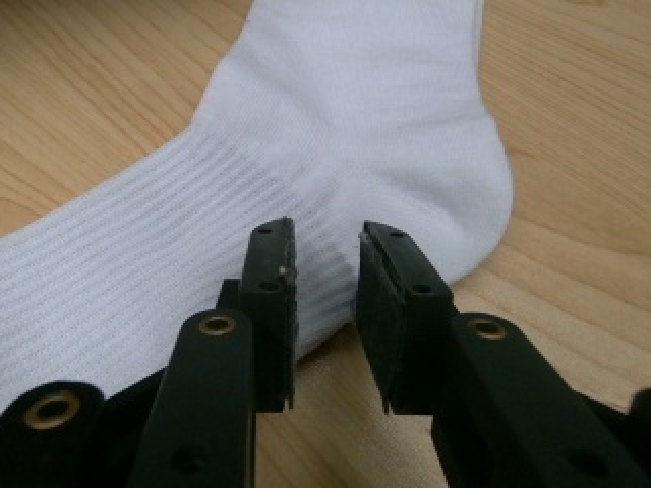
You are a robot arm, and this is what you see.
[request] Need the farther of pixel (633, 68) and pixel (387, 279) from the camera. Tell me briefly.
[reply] The more distant is pixel (633, 68).
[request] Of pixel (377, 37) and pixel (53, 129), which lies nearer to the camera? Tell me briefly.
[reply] Looks like pixel (53, 129).
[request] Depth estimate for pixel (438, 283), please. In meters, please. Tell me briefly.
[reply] Maybe 0.074m.
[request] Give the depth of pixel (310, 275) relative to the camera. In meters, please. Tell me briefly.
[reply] Maybe 0.100m.
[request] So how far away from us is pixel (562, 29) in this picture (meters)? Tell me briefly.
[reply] 0.179m, roughly.
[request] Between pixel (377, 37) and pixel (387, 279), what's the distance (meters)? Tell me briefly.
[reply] 0.114m
